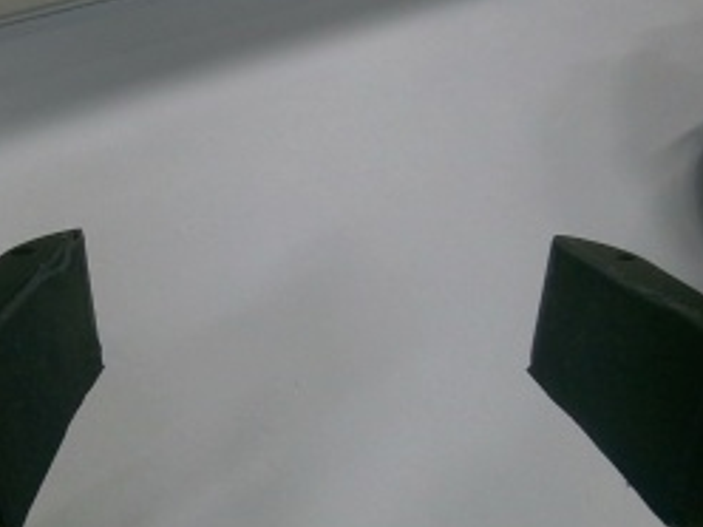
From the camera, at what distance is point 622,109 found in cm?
27.9

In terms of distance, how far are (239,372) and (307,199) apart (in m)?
0.065

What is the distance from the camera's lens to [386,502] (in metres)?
0.161

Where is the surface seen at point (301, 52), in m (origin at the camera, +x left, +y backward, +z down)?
(0.020, -0.239, -0.081)

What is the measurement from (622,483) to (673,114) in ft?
0.569

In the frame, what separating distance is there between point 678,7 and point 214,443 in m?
0.317

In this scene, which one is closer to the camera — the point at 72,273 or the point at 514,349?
the point at 72,273

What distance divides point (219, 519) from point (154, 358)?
4.5 cm

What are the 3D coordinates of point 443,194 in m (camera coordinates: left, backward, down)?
(-0.031, -0.224, -0.024)

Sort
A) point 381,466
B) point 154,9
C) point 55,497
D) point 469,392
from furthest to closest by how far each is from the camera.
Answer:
point 154,9 > point 469,392 > point 381,466 > point 55,497

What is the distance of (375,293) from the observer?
194 millimetres

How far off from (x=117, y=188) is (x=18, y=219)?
3.0 cm

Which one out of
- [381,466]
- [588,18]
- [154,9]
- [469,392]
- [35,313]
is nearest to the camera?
[35,313]

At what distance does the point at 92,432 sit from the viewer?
0.477ft

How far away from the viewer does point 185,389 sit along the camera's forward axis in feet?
0.521

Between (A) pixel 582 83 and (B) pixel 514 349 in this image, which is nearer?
(B) pixel 514 349

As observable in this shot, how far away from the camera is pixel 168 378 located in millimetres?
159

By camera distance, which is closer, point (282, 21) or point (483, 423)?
point (483, 423)

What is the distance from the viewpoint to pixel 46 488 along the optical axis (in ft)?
0.446

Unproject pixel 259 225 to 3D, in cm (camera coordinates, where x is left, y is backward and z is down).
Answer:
(3.0, -19.3, -1.2)

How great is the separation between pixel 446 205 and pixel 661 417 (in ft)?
0.466

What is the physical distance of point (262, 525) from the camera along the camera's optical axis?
148mm

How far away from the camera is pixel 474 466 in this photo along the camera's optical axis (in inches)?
6.86
